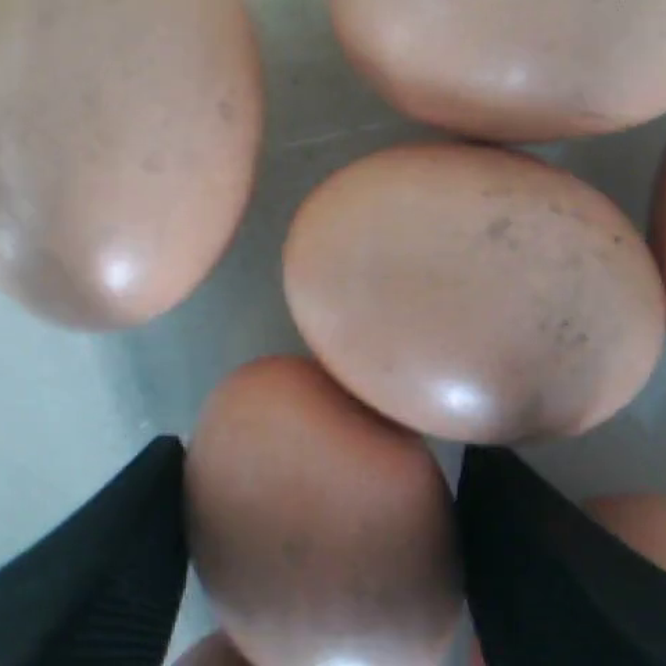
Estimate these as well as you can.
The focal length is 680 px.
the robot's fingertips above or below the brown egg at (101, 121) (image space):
below
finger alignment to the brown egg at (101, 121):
0.029 meters left, then 0.063 meters up
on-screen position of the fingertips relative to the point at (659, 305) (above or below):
below
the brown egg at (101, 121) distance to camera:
0.091 meters
